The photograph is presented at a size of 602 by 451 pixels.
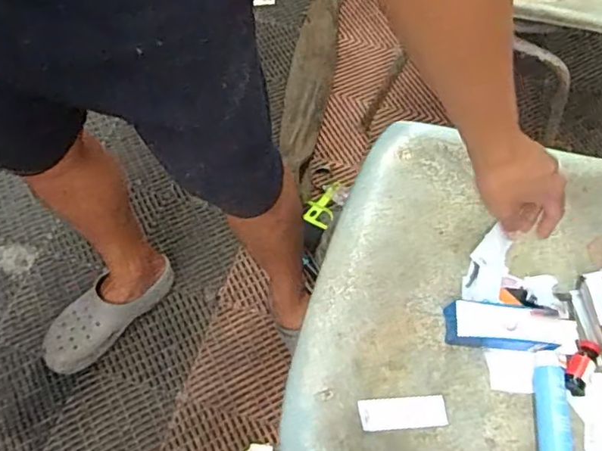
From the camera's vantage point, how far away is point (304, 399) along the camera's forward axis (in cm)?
55.7

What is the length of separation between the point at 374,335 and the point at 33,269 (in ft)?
2.898

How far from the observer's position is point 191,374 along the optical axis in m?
1.085

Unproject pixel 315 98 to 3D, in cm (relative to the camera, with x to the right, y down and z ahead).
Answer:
(3.7, -31.9, 139.7)

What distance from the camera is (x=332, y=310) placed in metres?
0.603

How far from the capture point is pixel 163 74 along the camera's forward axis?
0.522m

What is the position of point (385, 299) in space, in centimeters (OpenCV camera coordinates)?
(9.3, 8.2, 61.0)

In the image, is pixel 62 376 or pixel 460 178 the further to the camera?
pixel 62 376

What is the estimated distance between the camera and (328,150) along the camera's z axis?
1321 millimetres

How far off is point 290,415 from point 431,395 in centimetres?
14.8

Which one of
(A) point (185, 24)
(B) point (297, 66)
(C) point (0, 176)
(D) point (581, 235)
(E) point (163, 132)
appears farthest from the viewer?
(B) point (297, 66)

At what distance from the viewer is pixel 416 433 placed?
0.551 m

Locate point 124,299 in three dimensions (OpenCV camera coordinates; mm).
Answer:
(-332, 139, 1069)

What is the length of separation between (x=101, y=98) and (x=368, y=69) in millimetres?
996

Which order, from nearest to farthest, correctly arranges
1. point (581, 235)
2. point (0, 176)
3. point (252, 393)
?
point (581, 235) → point (252, 393) → point (0, 176)

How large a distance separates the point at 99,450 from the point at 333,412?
0.655 m

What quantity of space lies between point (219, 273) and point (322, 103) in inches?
20.30

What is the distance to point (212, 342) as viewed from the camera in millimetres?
1117

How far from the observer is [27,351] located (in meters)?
1.116

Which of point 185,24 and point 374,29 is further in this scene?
point 374,29

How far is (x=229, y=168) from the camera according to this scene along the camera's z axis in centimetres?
61.2

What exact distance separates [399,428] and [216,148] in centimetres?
34.1

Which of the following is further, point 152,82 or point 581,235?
point 581,235
